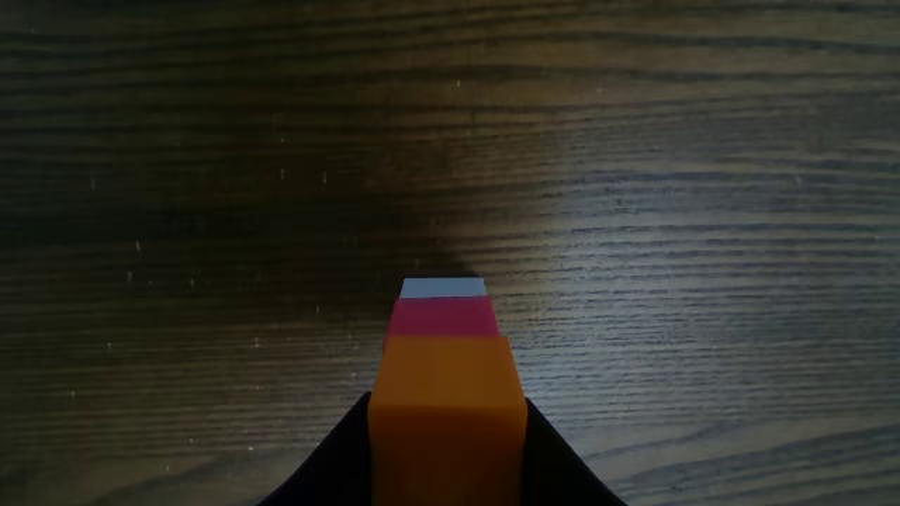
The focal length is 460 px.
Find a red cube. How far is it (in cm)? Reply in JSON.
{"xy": [443, 316], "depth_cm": 11.3}
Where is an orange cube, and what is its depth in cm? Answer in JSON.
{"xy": [449, 401], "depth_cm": 8.0}
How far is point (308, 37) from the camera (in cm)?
13.1
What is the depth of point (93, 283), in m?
0.150
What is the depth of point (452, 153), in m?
0.139
